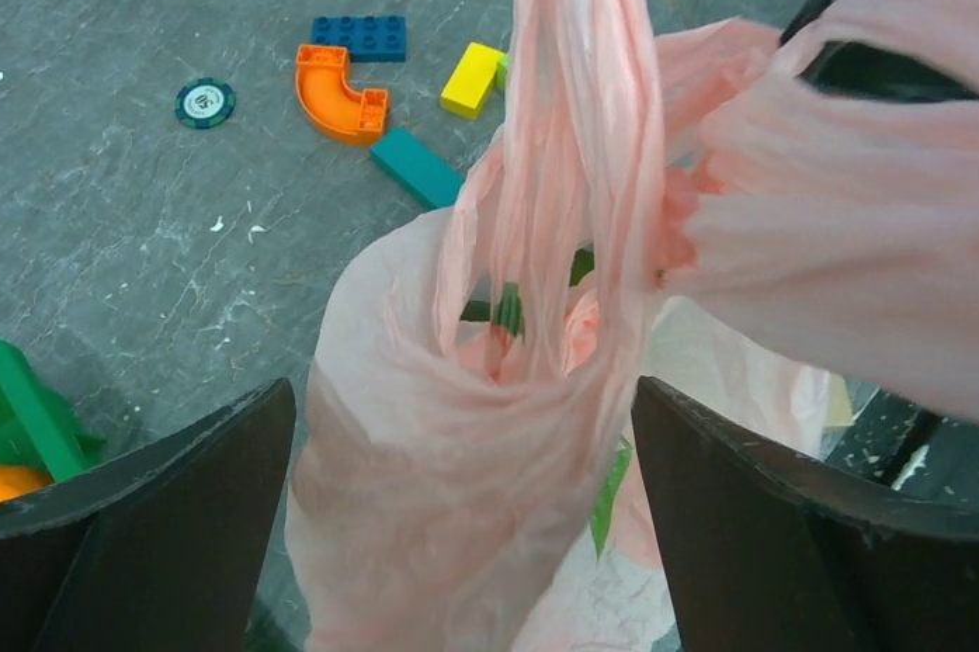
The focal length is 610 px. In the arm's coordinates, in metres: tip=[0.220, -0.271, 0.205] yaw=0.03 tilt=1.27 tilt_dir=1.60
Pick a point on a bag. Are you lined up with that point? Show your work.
Bag: at (471, 533)
Spot straight below the gripper: (462, 392)
Error right in the picture ≈ 0.002 m
Error up in the picture ≈ -0.033 m
Picture right, in the arm's axes = (cos(yaw), sin(yaw)) = (cos(0.03), sin(0.03)) = (1.000, 0.030)
Picture up, in the arm's axes = (-sin(yaw), cos(yaw)) = (-0.030, 1.000)
Move = error right × picture right + error up × picture up = 0.002 × (1.000, 0.030) + (-0.033) × (-0.030, 1.000) = (0.003, -0.033) m
Goal = tip + move = (0.220, -0.271) + (0.003, -0.033) = (0.223, -0.304) m
Length of the move = √(0.003² + (-0.033)²) = 0.033 m
Lined up (within 0.02 m)? 0.033 ≥ 0.02, so no
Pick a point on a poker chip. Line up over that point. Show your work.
Poker chip: at (205, 100)
Spot straight below the gripper: (462, 392)
Error right in the picture ≈ -0.174 m
Error up in the picture ≈ 0.247 m
Picture right, in the arm's axes = (cos(yaw), sin(yaw)) = (cos(0.03), sin(0.03)) = (1.000, 0.030)
Picture up, in the arm's axes = (-sin(yaw), cos(yaw)) = (-0.030, 1.000)
Move = error right × picture right + error up × picture up = -0.174 × (1.000, 0.030) + 0.247 × (-0.030, 1.000) = (-0.181, 0.242) m
Goal = tip + move = (0.220, -0.271) + (-0.181, 0.242) = (0.039, -0.029) m
Length of the move = √((-0.181)² + 0.242²) = 0.302 m
Lined up already (within 0.02 m)? 0.302 ≥ 0.02, so no
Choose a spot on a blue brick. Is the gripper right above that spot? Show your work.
Blue brick: at (371, 34)
Spot straight below the gripper: (462, 392)
Error right in the picture ≈ -0.064 m
Error up in the picture ≈ 0.295 m
Picture right, in the arm's axes = (cos(yaw), sin(yaw)) = (cos(0.03), sin(0.03)) = (1.000, 0.030)
Picture up, in the arm's axes = (-sin(yaw), cos(yaw)) = (-0.030, 1.000)
Move = error right × picture right + error up × picture up = -0.064 × (1.000, 0.030) + 0.295 × (-0.030, 1.000) = (-0.073, 0.293) m
Goal = tip + move = (0.220, -0.271) + (-0.073, 0.293) = (0.147, 0.022) m
Length of the move = √((-0.073)² + 0.293²) = 0.302 m
Lined up (within 0.02 m)? 0.302 ≥ 0.02, so no
